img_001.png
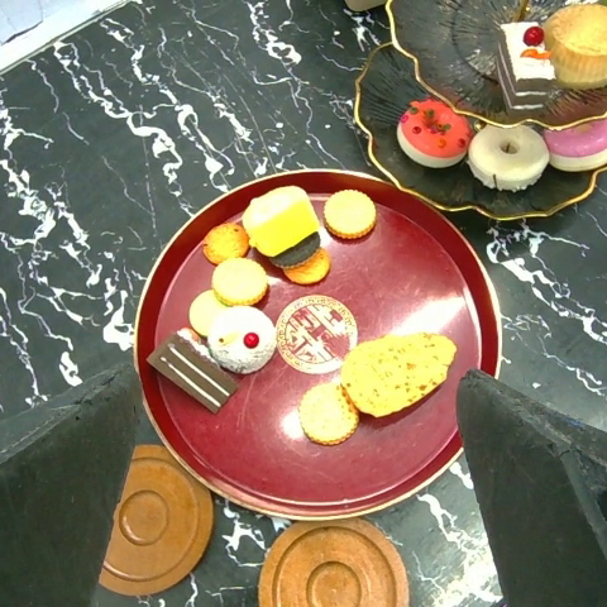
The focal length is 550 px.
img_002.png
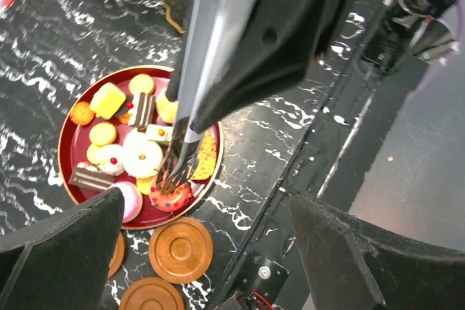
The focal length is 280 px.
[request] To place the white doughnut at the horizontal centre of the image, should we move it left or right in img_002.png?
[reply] right
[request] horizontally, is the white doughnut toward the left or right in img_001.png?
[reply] right
